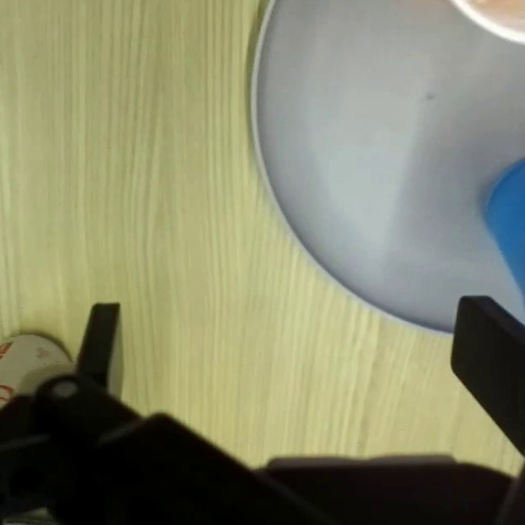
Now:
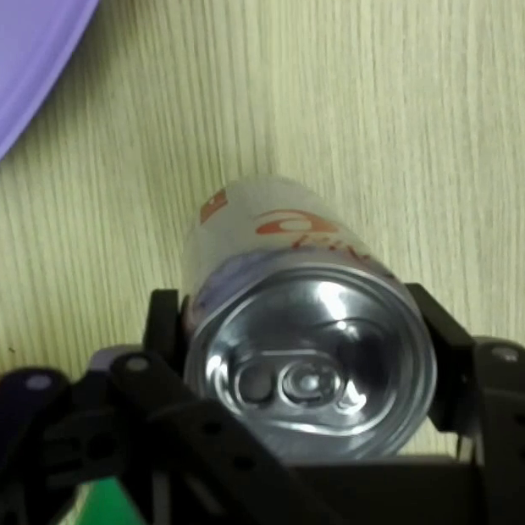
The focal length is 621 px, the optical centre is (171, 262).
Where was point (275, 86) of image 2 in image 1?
[20, 225]
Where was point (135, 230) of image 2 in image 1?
out of view
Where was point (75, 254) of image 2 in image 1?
out of view
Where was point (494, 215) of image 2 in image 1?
[161, 335]
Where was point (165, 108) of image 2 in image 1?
out of view
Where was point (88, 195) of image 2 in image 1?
out of view
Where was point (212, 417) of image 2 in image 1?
on the gripper
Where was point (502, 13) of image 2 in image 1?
[169, 208]
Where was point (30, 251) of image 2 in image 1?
out of view
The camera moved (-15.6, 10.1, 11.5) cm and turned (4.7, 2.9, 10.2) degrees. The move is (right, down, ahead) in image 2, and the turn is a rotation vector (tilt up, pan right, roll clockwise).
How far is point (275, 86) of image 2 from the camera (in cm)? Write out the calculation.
Match in image 1: (20, 225)
Lens distortion: small
With the camera's turn undone = (20, 225) rotated by (-4.7, -2.9, -10.2) degrees = (-13, 306)
Parallax in x = -13 − 275 = -288 px
Pixels from centre = -13 − 171 = -184 px
Depth = (focal length × move right − pixels from centre × move ahead) ÷ parallax = (621 × (-15.6) − (-184) × 11.5) ÷ (-288) = (-9687.6 − (-2116)) ÷ (-288) = -7571.6 ÷ (-288) = 26.3 cm
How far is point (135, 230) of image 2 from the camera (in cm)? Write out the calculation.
Match in image 1: out of view, so can't triangulate
Depth ≈ 28.2 cm
